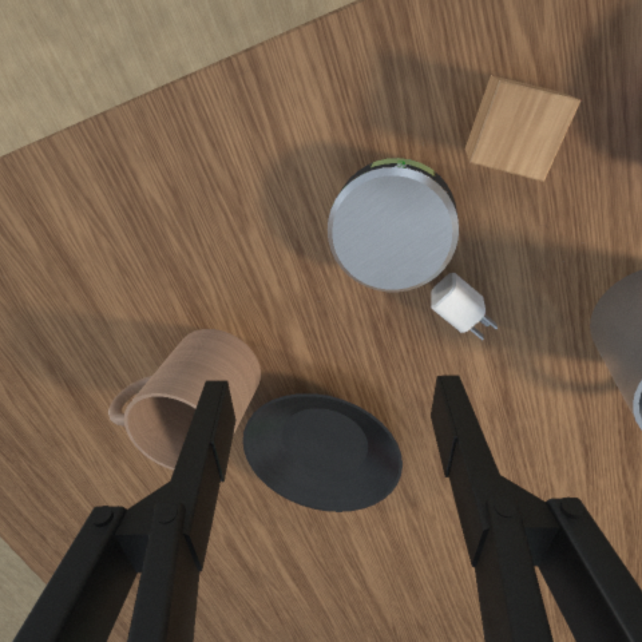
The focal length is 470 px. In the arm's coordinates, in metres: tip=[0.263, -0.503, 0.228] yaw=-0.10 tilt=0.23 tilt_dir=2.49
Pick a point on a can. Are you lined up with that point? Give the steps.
Can: at (393, 225)
Going straight down, the gripper lands at: (381, 220)
Error right in the picture ≈ 0.008 m
Error up in the picture ≈ -0.003 m
Picture right, in the arm's axes = (cos(yaw), sin(yaw)) = (cos(-0.10), sin(-0.10)) = (0.995, -0.100)
Picture up, in the arm's axes = (-sin(yaw), cos(yaw)) = (0.100, 0.995)
Move = error right * picture right + error up * picture up = 0.008 * (0.995, -0.100) + (-0.003) * (0.100, 0.995) = (0.008, -0.004) m
Target = tip + move = (0.263, -0.503) + (0.008, -0.004) = (0.271, -0.507) m
Distance to move = sqrt(0.008^2 + (-0.004)^2) = 0.009 m
Lined up (within 0.02 m)? 0.009 < 0.02, so yes
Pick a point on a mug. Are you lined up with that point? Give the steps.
Mug: at (185, 383)
Going straight down, the gripper lands at: (381, 220)
Error right in the picture ≈ -0.138 m
Error up in the picture ≈ -0.117 m
Picture right, in the arm's axes = (cos(yaw), sin(yaw)) = (cos(-0.10), sin(-0.10)) = (0.995, -0.100)
Picture up, in the arm's axes = (-sin(yaw), cos(yaw)) = (0.100, 0.995)
Move = error right * picture right + error up * picture up = -0.138 * (0.995, -0.100) + (-0.117) * (0.100, 0.995) = (-0.149, -0.103) m
Target = tip + move = (0.263, -0.503) + (-0.149, -0.103) = (0.114, -0.606) m
Distance to move = sqrt((-0.149)^2 + (-0.103)^2) = 0.181 m
Lined up (within 0.02 m)? 0.181 >= 0.02, so no
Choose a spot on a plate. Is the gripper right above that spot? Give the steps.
Plate: at (323, 452)
Going straight down, the gripper lands at: (381, 220)
Error right in the picture ≈ -0.051 m
Error up in the picture ≈ -0.246 m
Picture right, in the arm's axes = (cos(yaw), sin(yaw)) = (cos(-0.10), sin(-0.10)) = (0.995, -0.100)
Picture up, in the arm's axes = (-sin(yaw), cos(yaw)) = (0.100, 0.995)
Move = error right * picture right + error up * picture up = -0.051 * (0.995, -0.100) + (-0.246) * (0.100, 0.995) = (-0.075, -0.240) m
Target = tip + move = (0.263, -0.503) + (-0.075, -0.240) = (0.188, -0.743) m
Distance to move = sqrt((-0.075)^2 + (-0.240)^2) = 0.251 m
Lined up (within 0.02 m)? 0.251 >= 0.02, so no
